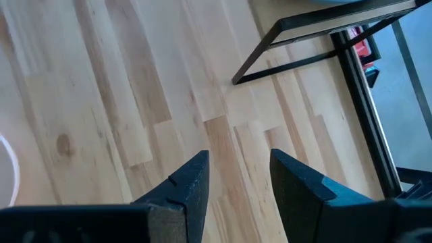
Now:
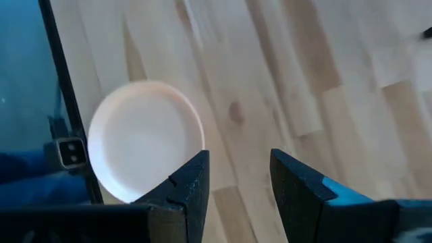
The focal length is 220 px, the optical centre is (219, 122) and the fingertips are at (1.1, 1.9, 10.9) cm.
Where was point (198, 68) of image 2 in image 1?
[20, 95]
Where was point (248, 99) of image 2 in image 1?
[80, 131]
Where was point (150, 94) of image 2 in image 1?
out of view
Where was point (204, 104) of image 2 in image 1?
[25, 134]
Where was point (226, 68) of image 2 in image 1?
[56, 98]
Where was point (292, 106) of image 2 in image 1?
[125, 138]
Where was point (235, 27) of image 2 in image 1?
[68, 57]
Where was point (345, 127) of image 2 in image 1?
[173, 157]
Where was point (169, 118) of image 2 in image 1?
out of view
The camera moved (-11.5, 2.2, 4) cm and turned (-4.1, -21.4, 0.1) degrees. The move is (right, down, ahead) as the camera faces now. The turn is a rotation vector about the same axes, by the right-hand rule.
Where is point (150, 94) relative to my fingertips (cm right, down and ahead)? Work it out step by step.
In image 1: out of view, so can't triangulate
Estimated depth ~ 34.3 cm
Right of the camera = (x - centre x) * depth / focal length = (150 - 219) * 34.3 / 220 = -10.8 cm
Down from the camera = (y - centre y) * depth / focal length = (94 - 122) * 34.3 / 220 = -4.4 cm
From the fingertips = (right, down, depth) - fingertips = (-10.8, -4.4, 34.3) - (1.1, 1.9, 10.9) = (-11.9, -6.3, 23.4) cm
Between the fingers? no
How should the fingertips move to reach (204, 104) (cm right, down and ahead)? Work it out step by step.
In image 1: (25, 134)
Lens distortion: small
Corrected for the turn = (25, 134) rotated by (4.1, 21.4, -0.1) degrees = (139, 117)
Parallax in x = 139 - 204 = -65 px
Pixels from centre = 139 - 219 = -80 px
Depth = (focal length * move right - pixels from centre * move ahead) / parallax = (220 * (-11.5) - (-80) * 4) / (-65) = (-2530 - (-320)) / (-65) = -2210 / (-65) = 34.0 cm
Right of the camera = (x - centre x) * depth / focal length = (204 - 219) * 34.0 / 220 = -2.3 cm
Down from the camera = (y - centre y) * depth / focal length = (104 - 122) * 34.0 / 220 = -2.8 cm
From the fingertips = (right, down, depth) - fingertips = (-2.3, -2.8, 34.0) - (1.1, 1.9, 10.9) = (-3.4, -4.7, 23.1) cm
Between the fingers? no
